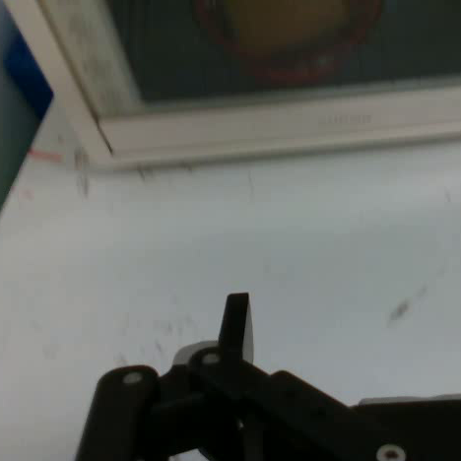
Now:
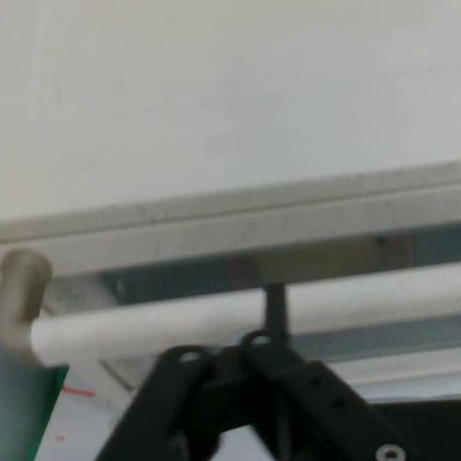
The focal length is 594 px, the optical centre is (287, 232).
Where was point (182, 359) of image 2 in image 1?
on the gripper
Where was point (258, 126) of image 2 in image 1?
out of view
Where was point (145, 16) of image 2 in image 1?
out of view
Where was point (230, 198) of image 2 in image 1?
out of view
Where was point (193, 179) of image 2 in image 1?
out of view
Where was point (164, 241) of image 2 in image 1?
out of view
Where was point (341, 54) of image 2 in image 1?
out of view
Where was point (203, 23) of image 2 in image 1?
out of view
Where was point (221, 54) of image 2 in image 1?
out of view
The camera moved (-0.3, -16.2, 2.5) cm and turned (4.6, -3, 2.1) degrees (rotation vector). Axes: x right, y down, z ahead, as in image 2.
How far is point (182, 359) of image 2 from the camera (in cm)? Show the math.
Match in image 1: it moves with the camera, so can't triangulate
Depth ≈ 13.8 cm
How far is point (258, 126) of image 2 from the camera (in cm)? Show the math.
Match in image 1: out of view, so can't triangulate
Depth ≈ 27.6 cm
